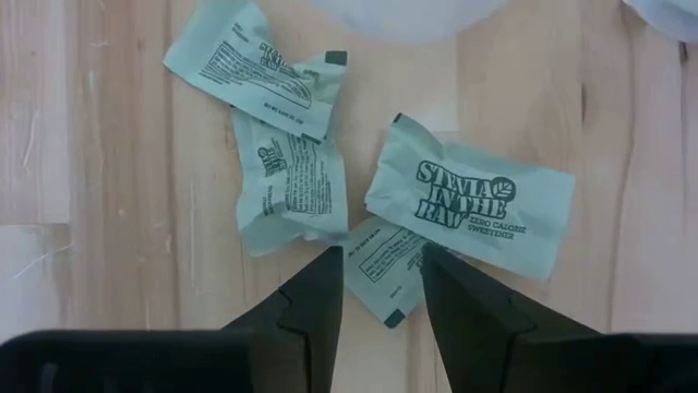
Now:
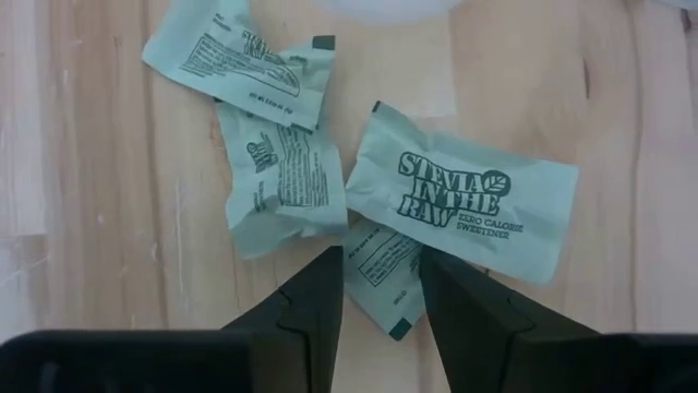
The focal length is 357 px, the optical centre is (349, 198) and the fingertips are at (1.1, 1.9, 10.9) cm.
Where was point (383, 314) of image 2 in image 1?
[379, 307]
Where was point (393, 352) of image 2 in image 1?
[386, 339]
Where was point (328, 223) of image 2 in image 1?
[330, 229]
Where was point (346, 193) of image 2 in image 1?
[350, 201]
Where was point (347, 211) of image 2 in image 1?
[348, 218]
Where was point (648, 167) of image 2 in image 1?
[636, 183]
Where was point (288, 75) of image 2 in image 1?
[301, 88]
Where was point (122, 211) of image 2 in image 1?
[141, 206]
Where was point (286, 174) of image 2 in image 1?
[293, 180]
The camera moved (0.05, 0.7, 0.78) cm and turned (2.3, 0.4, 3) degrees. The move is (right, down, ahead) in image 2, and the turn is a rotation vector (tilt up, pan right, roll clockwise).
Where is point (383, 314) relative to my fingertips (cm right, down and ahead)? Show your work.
In image 1: (379, 307)
Lens distortion: small
With the camera's turn undone = (379, 307) rotated by (-2.3, -0.4, -3) degrees = (383, 321)
Parallax in y = 321 - 314 = 7 px, too small to triangulate
Depth ≈ 11.2 cm
Right of the camera = (x - centre x) * depth / focal length = (383 - 349) * 11.2 / 357 = 1.1 cm
Down from the camera = (y - centre y) * depth / focal length = (314 - 198) * 11.2 / 357 = 3.6 cm
From the fingertips = (right, down, depth) - fingertips = (1.1, 3.6, 11.2) - (1.1, 1.9, 10.9) = (0.0, 1.7, 0.3) cm
Would the fingertips close on that exact spot? maybe
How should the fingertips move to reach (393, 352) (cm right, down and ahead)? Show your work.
In image 1: (386, 339)
Lens distortion: small
With the camera's turn undone = (386, 339) rotated by (-2.3, -0.4, -3) degrees = (392, 354)
Parallax in y = 354 - 352 = 2 px, too small to triangulate
Depth ≈ 11.7 cm
Right of the camera = (x - centre x) * depth / focal length = (393 - 349) * 11.7 / 357 = 1.4 cm
Down from the camera = (y - centre y) * depth / focal length = (352 - 198) * 11.7 / 357 = 5.0 cm
From the fingertips = (right, down, depth) - fingertips = (1.4, 5.0, 11.7) - (1.1, 1.9, 10.9) = (0.3, 3.1, 0.8) cm
Would the fingertips close on that exact spot? no
